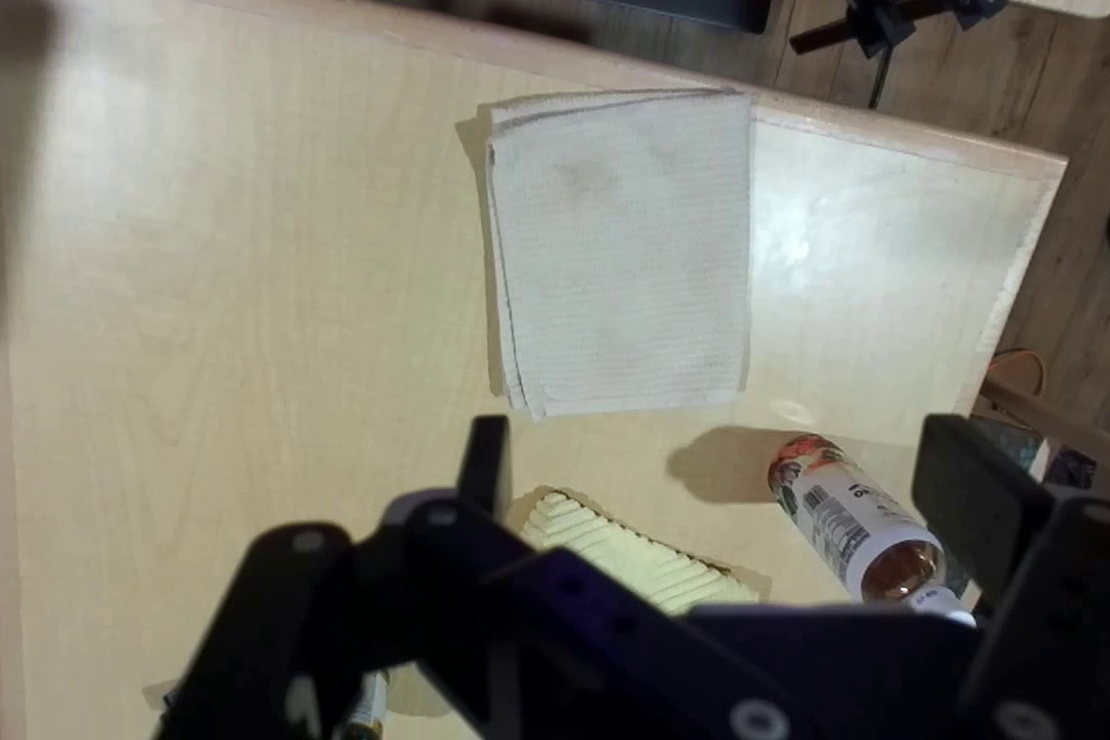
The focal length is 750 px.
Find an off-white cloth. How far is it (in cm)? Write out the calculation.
Location: (616, 165)
Endpoints: (615, 94), (632, 408)
Span in the image = sqrt((632 - 615)^2 + (408 - 94)^2) = 314 px
Real span: about 22.6 cm
Distance = focal length * real span / span in the image = 750 * 22.6 / 314 = 54.0 cm
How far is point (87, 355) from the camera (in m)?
0.518
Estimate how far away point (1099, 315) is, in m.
1.476
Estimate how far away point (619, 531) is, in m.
0.611
